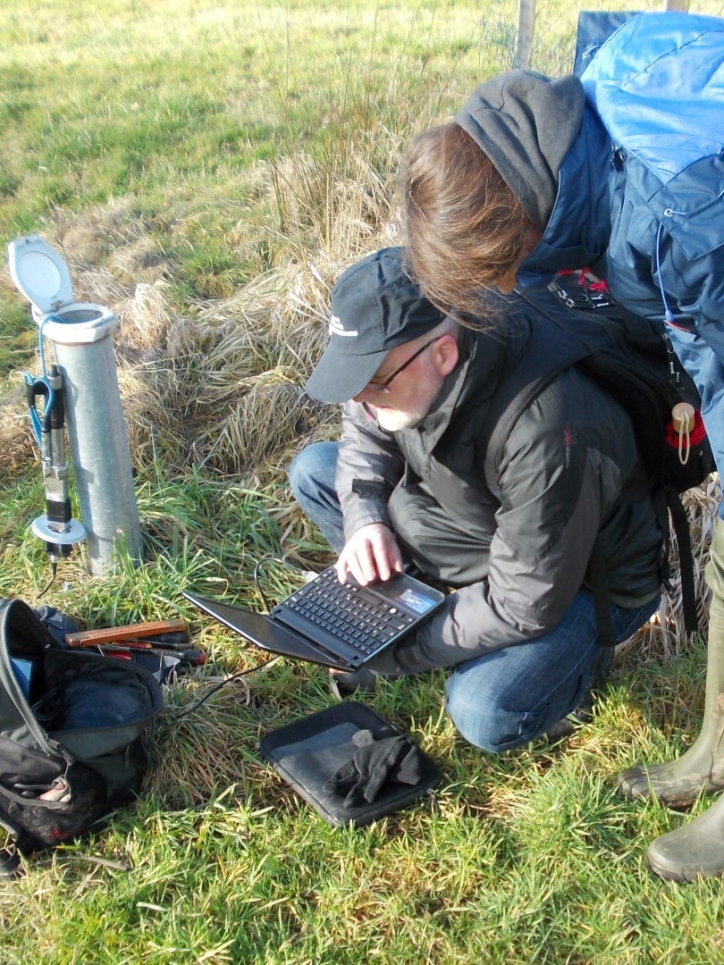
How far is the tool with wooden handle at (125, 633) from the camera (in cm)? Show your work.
Endpoints: (65, 642), (186, 624)
Physical size ≈ 38.6 cm
Size in the image = √((186 - 65)² + (642 - 624)²) = 122 px
Focal length ≈ 990 px
Depth = focal length × physical size / size in the image = 990 × 38.6 / 122 = 313.2 cm
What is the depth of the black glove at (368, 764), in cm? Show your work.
Endpoints: (326, 782), (419, 782)
Physical size ≈ 25.8 cm
Size in the image = 419 - 326 = 93 px
Depth = focal length × physical size / size in the image = 990 × 25.8 / 93 = 274.6 cm
